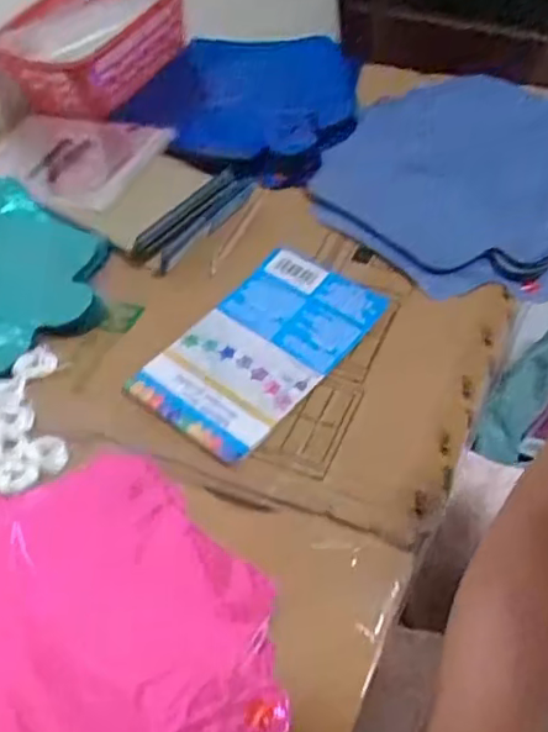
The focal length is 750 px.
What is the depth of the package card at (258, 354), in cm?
58.1
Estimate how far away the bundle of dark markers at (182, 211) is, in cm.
66.8
